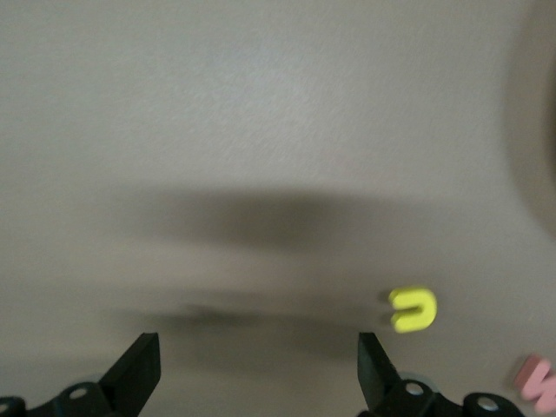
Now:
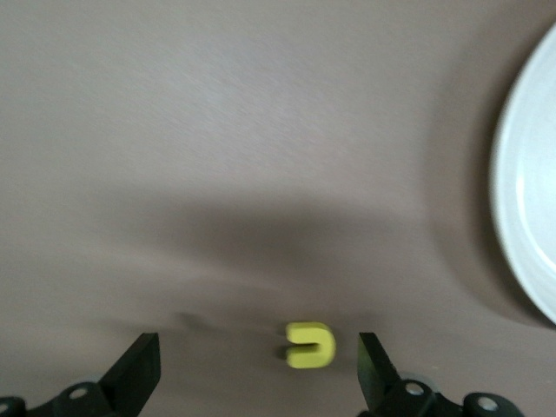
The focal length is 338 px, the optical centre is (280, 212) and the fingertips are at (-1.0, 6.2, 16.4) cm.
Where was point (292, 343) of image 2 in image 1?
[394, 309]
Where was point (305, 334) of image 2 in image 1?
[408, 297]
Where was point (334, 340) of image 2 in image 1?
[436, 299]
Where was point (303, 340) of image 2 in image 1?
[407, 303]
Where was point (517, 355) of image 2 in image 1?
out of view
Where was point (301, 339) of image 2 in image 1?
[405, 303]
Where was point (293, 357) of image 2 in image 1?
[399, 321]
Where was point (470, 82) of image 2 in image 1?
[545, 34]
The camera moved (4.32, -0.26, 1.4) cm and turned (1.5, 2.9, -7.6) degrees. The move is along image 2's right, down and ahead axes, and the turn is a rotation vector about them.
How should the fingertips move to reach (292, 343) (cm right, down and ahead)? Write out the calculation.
Same point in image 1: (394, 309)
Lens distortion: small
Corrected for the turn = (394, 309) rotated by (-1.5, -2.9, 7.6) degrees = (362, 330)
Disparity in x = 362 - 292 = 70 px
Pixels from centre = 362 - 280 = 82 px
Depth = (focal length * move right - pixels from centre * move ahead) / disparity = (338 * 4.32 - 82 * 1.4) / 70 = (1460.16 - 114.8) / 70 = 1345.36 / 70 = 19.2 cm
Right of the camera = (x - centre x) * depth / focal length = (292 - 280) * 19.2 / 338 = 0.7 cm
Down from the camera = (y - centre y) * depth / focal length = (343 - 212) * 19.2 / 338 = 7.4 cm
From the fingertips = (right, down, depth) - fingertips = (0.7, 7.4, 19.2) - (-1.0, 6.2, 16.4) = (1.7, 1.2, 2.8) cm
Would closing now pinch that exact spot? no
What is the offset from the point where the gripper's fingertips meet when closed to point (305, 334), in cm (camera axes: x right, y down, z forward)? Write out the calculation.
Same point in image 1: (408, 297)
Lens distortion: small
Corrected for the turn = (408, 297) rotated by (-1.5, -2.9, 7.6) degrees = (377, 320)
Disparity in x = 377 - 305 = 72 px
Pixels from centre = 377 - 280 = 97 px
Depth = (focal length * move right - pixels from centre * move ahead) / disparity = (338 * 4.32 - 97 * 1.4) / 72 = (1460.16 - 135.8) / 72 = 1324.36 / 72 = 18.4 cm
Right of the camera = (x - centre x) * depth / focal length = (305 - 280) * 18.4 / 338 = 1.4 cm
Down from the camera = (y - centre y) * depth / focal length = (334 - 212) * 18.4 / 338 = 6.6 cm
From the fingertips = (right, down, depth) - fingertips = (1.4, 6.6, 18.4) - (-1.0, 6.2, 16.4) = (2.4, 0.4, 2.0) cm
Would closing now pinch that exact spot? no
